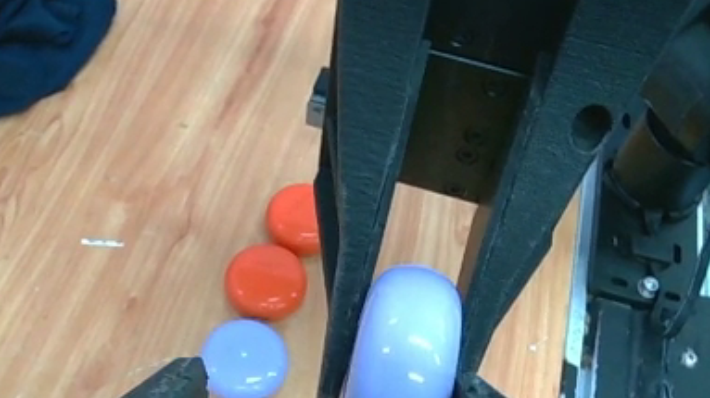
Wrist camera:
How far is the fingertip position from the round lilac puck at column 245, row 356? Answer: 25.6 cm
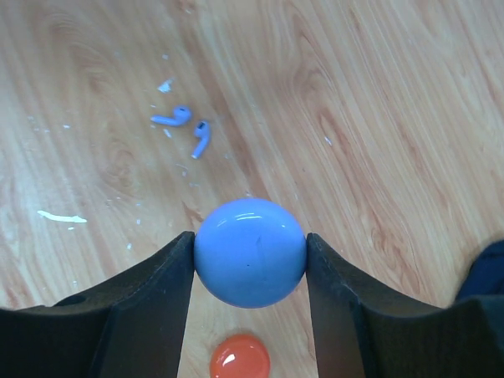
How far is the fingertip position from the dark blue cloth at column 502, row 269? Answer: 31.3 cm
